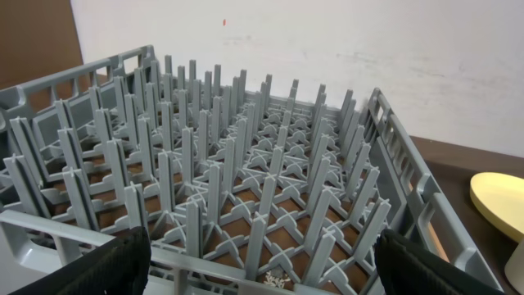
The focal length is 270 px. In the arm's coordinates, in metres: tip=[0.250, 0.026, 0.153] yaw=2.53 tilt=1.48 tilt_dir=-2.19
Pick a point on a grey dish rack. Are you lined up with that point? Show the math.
Grey dish rack: pixel (264, 185)
Going straight down, the gripper lands: below the image
Offset right in the image ~ 0.013 m
Offset up in the image ~ 0.143 m
Image right, in the arm's axes = (cos(yaw), sin(yaw)) = (cos(2.53), sin(2.53)) = (-0.819, 0.574)
Image up, in the arm's axes = (-sin(yaw), cos(yaw)) = (-0.574, -0.819)
Move = offset right * image right + offset up * image up = 0.013 * (-0.819, 0.574) + 0.143 * (-0.574, -0.819) = (-0.093, -0.110) m
Target = tip + move = (0.250, 0.026) + (-0.093, -0.110) = (0.157, -0.084) m
Length of the move = sqrt((-0.093)**2 + (-0.110)**2) = 0.144 m
Lined up (within 0.02 m)? 0.144 >= 0.02, so no
